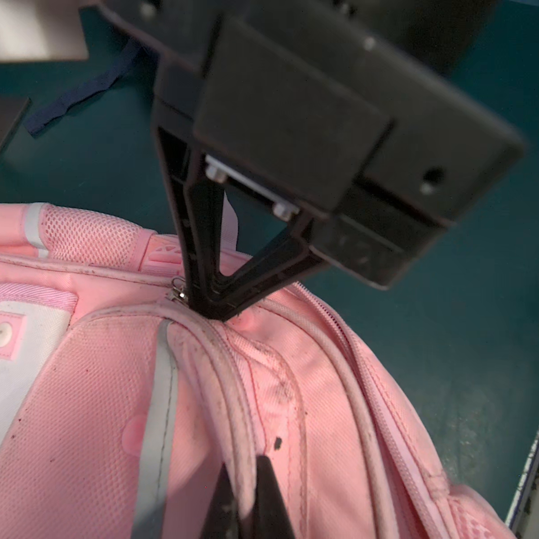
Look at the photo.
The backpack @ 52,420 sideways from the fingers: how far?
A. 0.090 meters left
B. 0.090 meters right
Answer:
A. 0.090 meters left
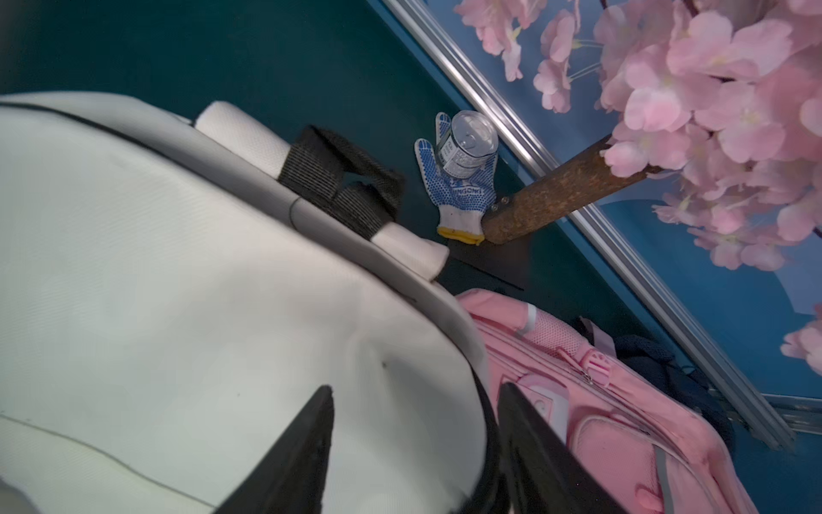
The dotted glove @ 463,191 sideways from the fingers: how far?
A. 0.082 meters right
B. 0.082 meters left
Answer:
A. 0.082 meters right
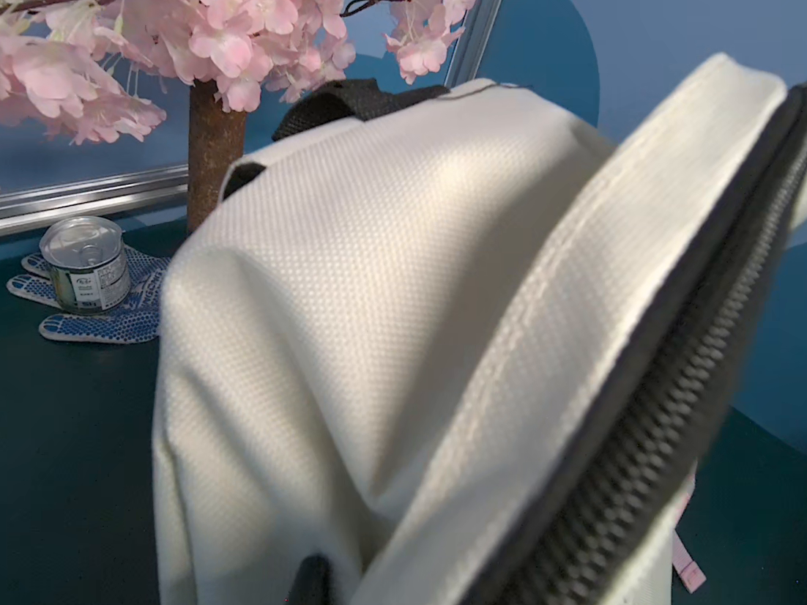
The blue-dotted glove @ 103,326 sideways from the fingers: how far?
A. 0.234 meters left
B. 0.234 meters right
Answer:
A. 0.234 meters left
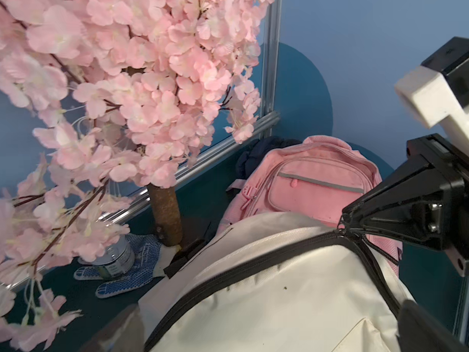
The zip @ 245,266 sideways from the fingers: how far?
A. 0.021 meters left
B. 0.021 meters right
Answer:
A. 0.021 meters left
